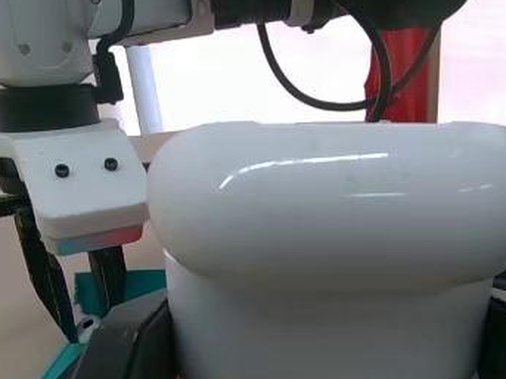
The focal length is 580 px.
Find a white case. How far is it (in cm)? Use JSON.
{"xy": [345, 267], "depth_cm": 7.6}
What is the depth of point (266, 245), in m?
0.074
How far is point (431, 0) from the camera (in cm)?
28.6
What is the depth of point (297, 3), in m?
0.288
